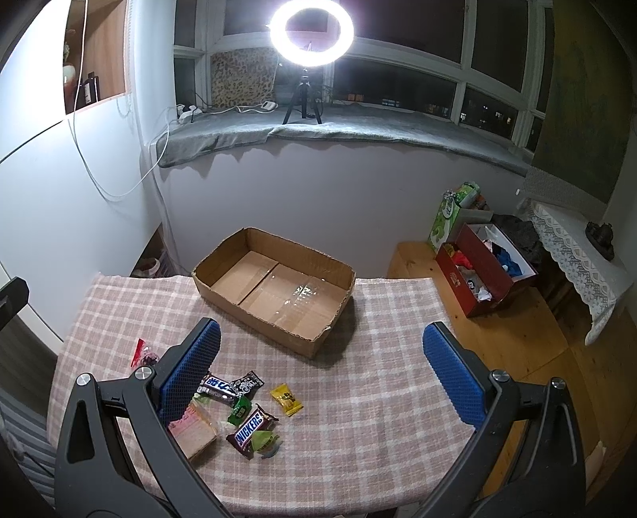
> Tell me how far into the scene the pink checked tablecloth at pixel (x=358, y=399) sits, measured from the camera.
The depth is 310mm.
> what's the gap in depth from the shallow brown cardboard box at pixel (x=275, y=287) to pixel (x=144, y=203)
Pixel (x=144, y=203) is farther by 229mm.
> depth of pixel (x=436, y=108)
Roughly 1279mm.
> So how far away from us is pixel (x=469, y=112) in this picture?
1279mm from the camera.
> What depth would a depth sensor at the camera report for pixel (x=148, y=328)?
Depth: 357mm.
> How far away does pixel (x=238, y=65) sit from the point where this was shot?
Pixel (x=238, y=65) sits about 986mm away.
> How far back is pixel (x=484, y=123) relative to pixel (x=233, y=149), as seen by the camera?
Roughly 633mm farther from the camera.
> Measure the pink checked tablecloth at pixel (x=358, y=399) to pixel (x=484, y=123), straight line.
About 1926mm apart.
